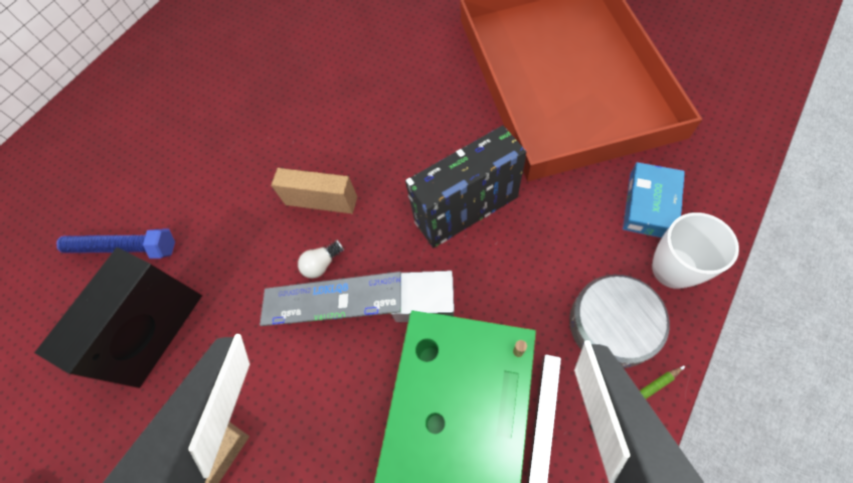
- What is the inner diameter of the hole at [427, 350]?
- Roughly 0.021 m.
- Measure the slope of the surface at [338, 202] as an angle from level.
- Roughly 90 deg.
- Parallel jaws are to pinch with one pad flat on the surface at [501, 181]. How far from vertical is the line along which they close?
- Roughly 90 deg.
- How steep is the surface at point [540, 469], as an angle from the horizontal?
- Roughly 0 deg.
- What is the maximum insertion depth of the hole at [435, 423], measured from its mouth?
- Roughly 0.025 m.
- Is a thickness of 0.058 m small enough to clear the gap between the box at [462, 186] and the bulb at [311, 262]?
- Yes.
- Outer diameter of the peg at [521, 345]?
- Roughly 0.009 m.
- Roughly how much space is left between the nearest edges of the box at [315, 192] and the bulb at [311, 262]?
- Roughly 0.041 m.
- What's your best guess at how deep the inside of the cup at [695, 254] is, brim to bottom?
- Roughly 0.063 m.
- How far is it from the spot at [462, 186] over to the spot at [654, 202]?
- Roughly 0.212 m.
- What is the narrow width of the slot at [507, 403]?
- Roughly 0.013 m.
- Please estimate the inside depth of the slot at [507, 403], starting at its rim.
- Roughly 0.004 m.
